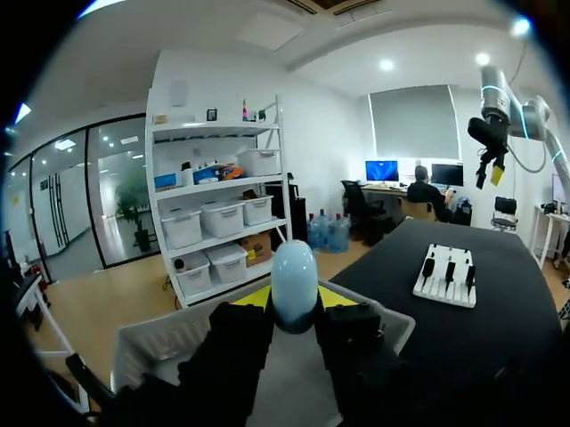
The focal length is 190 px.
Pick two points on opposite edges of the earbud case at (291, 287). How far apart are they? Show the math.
Physical size ≈ 2.5 cm
Edges: (271, 290), (318, 284)
Size in the image = sqrt((318 - 271)^2 + (290 - 284)^2) = 47 px
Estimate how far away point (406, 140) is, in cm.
255.9
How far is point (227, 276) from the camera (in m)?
1.43
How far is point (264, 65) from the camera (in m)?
1.81
